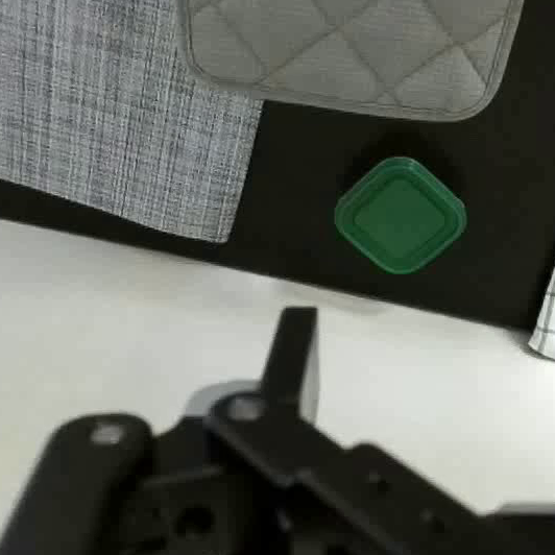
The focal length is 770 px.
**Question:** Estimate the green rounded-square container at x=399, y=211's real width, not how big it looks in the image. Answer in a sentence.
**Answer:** The width across the green rounded-square container at x=399, y=211 works out to 9.2 cm.

